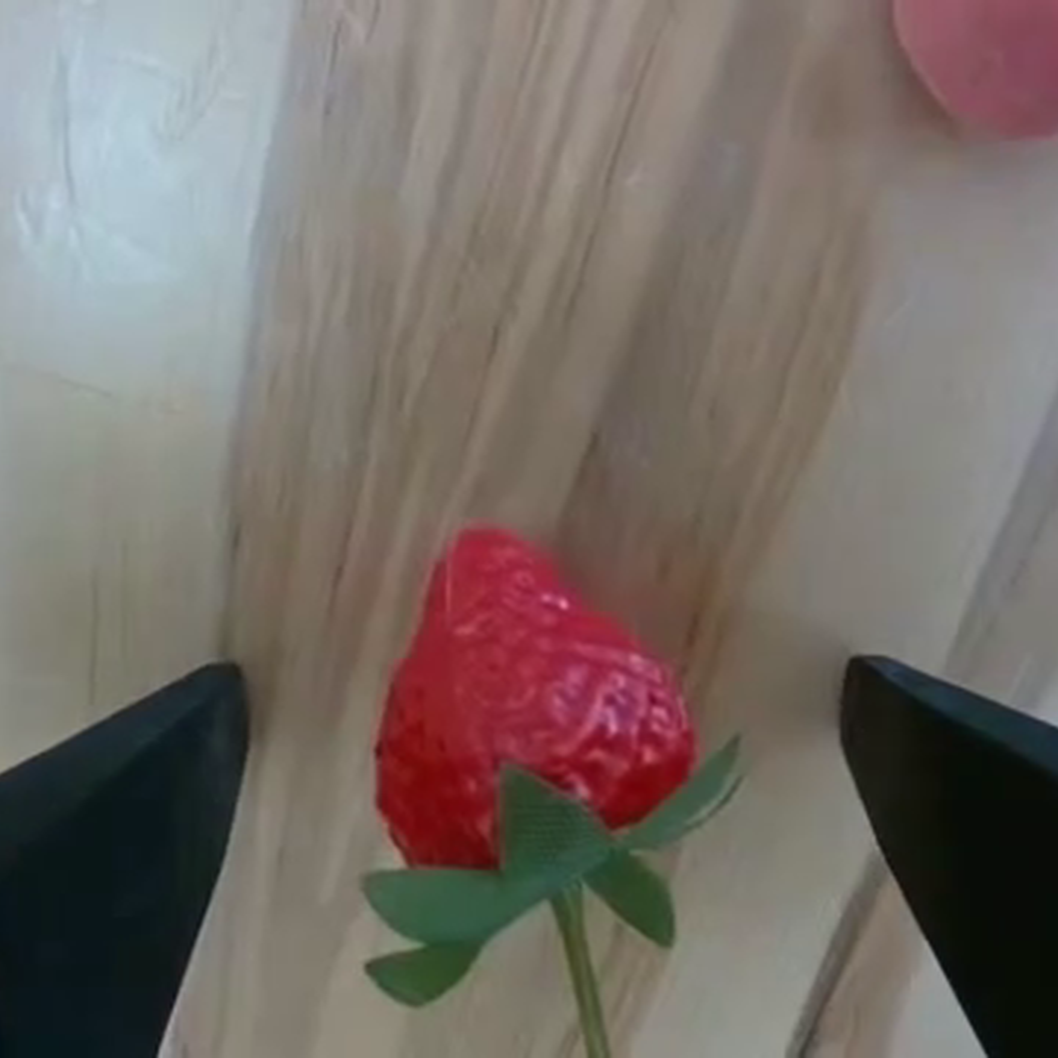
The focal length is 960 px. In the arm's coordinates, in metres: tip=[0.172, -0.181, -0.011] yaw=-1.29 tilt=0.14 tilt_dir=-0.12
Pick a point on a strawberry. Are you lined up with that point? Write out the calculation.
Strawberry: pixel (530, 721)
Going straight down, the gripper lands at: (538, 704)
Error right in the image ~ -0.005 m
Error up in the image ~ 0.009 m
Image right, in the arm's axes = (cos(yaw), sin(yaw)) = (cos(-1.29), sin(-1.29)) = (0.277, -0.961)
Image up, in the arm's axes = (-sin(yaw), cos(yaw)) = (0.961, 0.277)
Move = error right * image right + error up * image up = -0.005 * (0.277, -0.961) + 0.009 * (0.961, 0.277) = (0.007, 0.007) m
New position = tip + move = (0.172, -0.181) + (0.007, 0.007) = (0.179, -0.174) m
Distance to move = sqrt(0.007**2 + 0.007**2) = 0.010 m
Lined up (within 0.02 m)? 0.010 < 0.02, so yes
